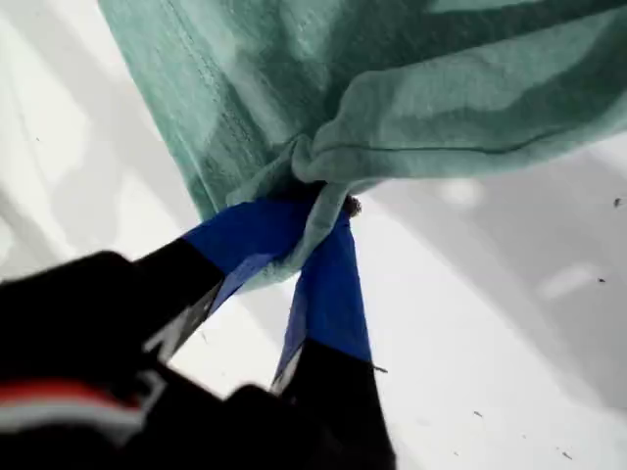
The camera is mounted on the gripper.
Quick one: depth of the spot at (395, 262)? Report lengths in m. 0.189 m.
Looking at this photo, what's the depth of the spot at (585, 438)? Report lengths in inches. 7.5 in.
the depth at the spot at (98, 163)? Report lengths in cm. 24.9 cm.
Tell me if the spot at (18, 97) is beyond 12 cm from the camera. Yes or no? Yes.
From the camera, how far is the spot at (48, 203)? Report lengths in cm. 29.8 cm.
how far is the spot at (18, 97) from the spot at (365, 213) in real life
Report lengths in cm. 19.4 cm.
